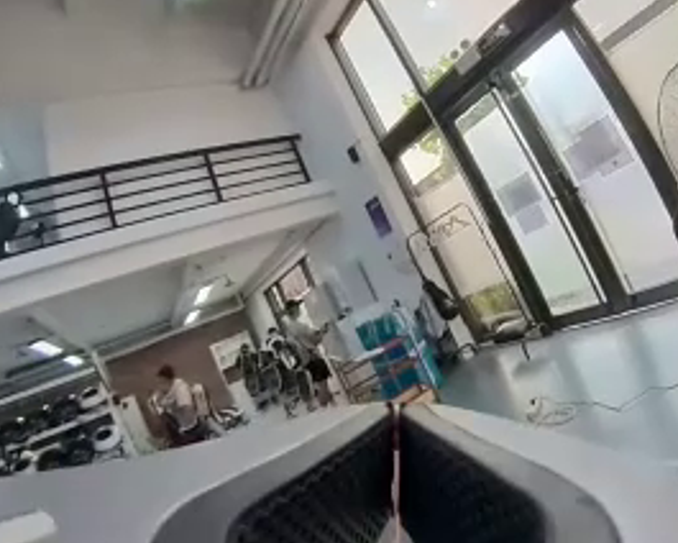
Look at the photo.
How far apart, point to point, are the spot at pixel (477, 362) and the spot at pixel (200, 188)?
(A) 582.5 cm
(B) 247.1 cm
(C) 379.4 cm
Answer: C
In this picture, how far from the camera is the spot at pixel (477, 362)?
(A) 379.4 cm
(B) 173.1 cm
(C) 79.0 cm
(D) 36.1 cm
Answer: A
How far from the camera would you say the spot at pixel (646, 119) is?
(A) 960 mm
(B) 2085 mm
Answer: B
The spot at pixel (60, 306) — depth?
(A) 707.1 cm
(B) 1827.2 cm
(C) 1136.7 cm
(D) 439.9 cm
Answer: D
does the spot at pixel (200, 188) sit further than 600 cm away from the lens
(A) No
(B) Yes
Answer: A
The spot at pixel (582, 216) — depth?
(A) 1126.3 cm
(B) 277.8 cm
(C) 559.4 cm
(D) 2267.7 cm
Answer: B
